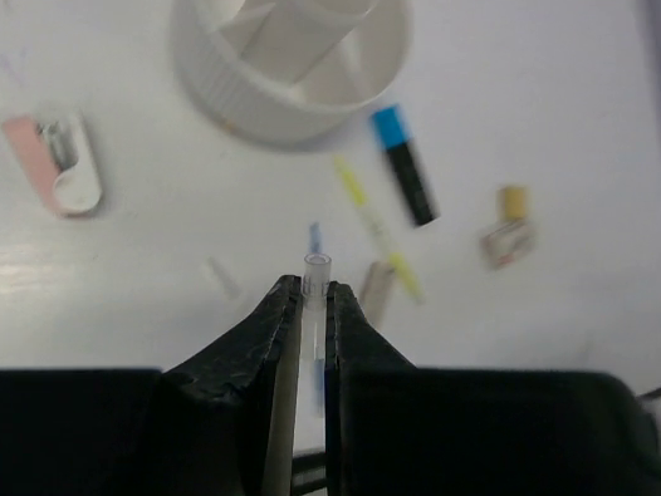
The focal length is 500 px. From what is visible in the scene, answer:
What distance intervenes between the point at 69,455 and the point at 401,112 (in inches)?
17.25

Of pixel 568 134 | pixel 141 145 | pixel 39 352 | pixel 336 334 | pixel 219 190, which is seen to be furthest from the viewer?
pixel 568 134

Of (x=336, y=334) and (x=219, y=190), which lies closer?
(x=336, y=334)

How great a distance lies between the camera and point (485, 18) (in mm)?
509

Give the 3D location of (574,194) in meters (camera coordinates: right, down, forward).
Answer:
(0.272, -0.060, 0.544)

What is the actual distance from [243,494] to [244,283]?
0.980 feet

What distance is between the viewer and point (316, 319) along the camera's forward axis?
0.137 meters

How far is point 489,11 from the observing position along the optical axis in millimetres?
512

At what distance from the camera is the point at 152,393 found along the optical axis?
3.3 cm

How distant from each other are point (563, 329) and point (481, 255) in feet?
0.441

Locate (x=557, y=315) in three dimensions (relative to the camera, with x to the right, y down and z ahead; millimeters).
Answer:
(235, 70, 508)

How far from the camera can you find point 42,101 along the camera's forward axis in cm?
30.6

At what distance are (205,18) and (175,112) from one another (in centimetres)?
9.5

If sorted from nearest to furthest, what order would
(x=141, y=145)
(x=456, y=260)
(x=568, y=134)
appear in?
(x=141, y=145) → (x=456, y=260) → (x=568, y=134)

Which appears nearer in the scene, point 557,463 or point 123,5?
point 557,463

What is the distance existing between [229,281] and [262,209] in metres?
0.059

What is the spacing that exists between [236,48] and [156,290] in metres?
0.164

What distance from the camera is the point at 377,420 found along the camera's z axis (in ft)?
0.105

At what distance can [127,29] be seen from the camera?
0.335 metres

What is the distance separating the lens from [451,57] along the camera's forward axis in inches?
18.83

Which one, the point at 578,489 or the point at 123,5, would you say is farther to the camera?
the point at 123,5

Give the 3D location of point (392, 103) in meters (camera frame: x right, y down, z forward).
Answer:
(0.055, -0.129, 0.437)

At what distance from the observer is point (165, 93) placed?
0.342m
